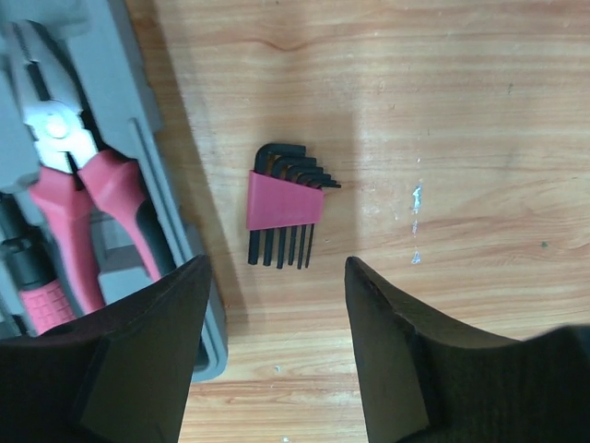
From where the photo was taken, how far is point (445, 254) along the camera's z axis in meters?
0.18

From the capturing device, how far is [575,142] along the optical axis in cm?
16.3

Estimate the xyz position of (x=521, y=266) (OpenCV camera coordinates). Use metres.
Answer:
(0.120, 0.025, 0.186)

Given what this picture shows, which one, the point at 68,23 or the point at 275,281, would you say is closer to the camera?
the point at 68,23

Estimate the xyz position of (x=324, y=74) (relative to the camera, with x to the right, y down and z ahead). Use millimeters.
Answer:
(14, -62, 154)

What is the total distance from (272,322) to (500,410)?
0.16 metres

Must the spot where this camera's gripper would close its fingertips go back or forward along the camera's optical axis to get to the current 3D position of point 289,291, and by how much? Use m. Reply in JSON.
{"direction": "forward", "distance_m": 0.043}

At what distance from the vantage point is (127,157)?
0.487 ft

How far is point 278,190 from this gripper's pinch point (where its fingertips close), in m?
0.04

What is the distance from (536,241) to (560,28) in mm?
97

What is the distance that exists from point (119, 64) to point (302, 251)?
0.11 meters

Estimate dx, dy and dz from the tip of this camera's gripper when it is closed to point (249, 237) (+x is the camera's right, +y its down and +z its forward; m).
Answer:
(-0.015, -0.010, 0.032)

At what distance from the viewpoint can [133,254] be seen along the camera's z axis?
0.17 m

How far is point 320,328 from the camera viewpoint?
0.656 feet

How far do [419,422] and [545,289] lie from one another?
0.541 ft

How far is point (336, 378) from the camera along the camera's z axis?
8.36 inches

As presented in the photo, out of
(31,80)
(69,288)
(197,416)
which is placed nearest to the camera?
(31,80)

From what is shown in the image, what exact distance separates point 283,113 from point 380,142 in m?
0.05

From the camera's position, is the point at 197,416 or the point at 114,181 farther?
the point at 197,416

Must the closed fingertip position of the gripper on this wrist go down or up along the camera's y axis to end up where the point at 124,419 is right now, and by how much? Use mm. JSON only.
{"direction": "down", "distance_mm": 23}

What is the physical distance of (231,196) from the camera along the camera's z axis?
0.570ft

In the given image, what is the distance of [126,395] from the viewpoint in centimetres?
7.5

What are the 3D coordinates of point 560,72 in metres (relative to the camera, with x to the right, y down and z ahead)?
(0.116, -0.063, 0.153)

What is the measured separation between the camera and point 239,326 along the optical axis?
0.656 ft

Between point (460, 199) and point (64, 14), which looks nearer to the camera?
point (64, 14)

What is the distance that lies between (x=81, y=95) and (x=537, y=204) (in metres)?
0.21

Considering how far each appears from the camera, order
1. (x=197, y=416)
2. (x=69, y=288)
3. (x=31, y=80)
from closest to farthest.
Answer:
(x=31, y=80), (x=69, y=288), (x=197, y=416)
